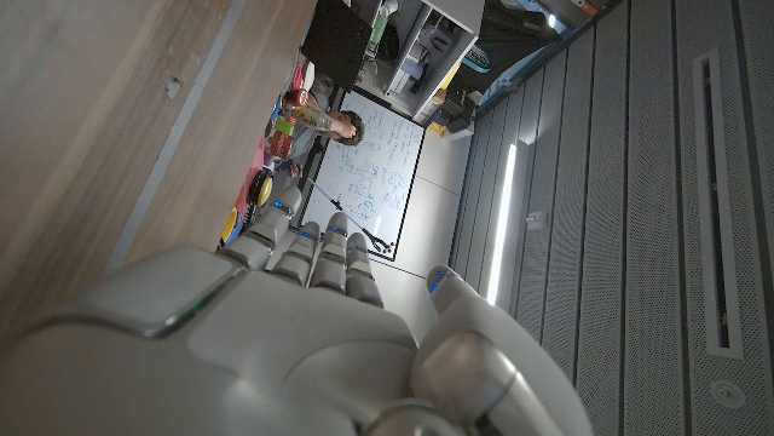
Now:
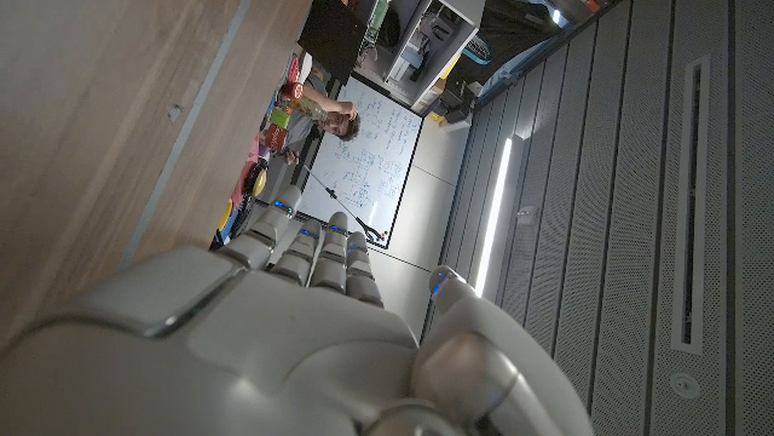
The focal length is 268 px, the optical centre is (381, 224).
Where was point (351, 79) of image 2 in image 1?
[353, 92]
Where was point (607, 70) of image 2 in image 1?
[610, 71]
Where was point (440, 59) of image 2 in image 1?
[440, 70]
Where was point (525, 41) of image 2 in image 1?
[523, 49]
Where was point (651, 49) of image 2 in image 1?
[654, 47]
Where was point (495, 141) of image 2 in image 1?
[498, 147]
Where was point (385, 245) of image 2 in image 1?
[391, 257]
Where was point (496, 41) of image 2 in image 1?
[494, 50]
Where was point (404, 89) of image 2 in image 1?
[405, 100]
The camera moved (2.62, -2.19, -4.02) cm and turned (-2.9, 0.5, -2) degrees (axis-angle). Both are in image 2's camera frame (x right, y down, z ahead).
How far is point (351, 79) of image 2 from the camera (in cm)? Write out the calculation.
In image 1: (353, 92)
Lens distortion: small, but non-square pixels can throw off triangulation
Estimated depth ≈ 226.6 cm
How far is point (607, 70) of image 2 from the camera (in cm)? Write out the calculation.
In image 1: (610, 71)
Lens distortion: small, but non-square pixels can throw off triangulation
Estimated depth ≈ 165.1 cm
